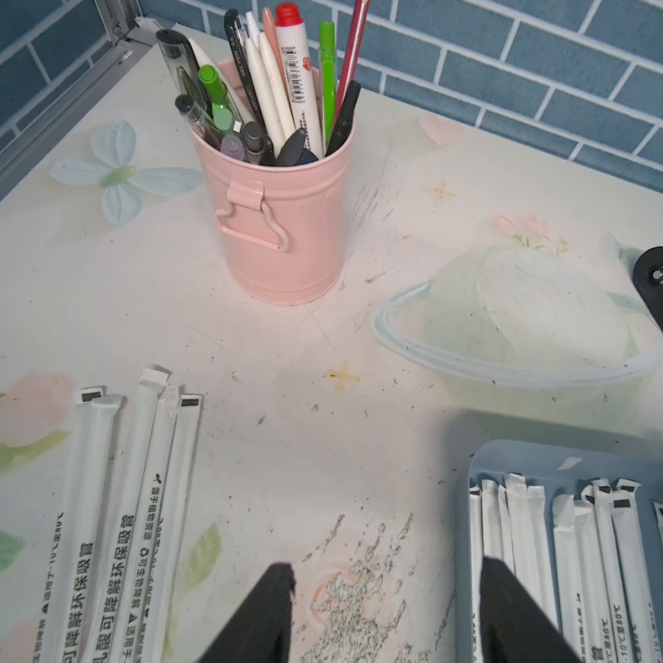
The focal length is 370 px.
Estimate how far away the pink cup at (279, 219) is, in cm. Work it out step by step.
True span ≈ 7.9 cm
Opposite edges: (214, 219), (343, 219)
Span in pixels = 343 - 214 = 129 px
Depth = focal length × true span / span in pixels = 370 × 7.9 / 129 = 22.7 cm
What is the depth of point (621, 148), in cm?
45.1
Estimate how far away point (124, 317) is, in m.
0.26
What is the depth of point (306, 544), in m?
0.23
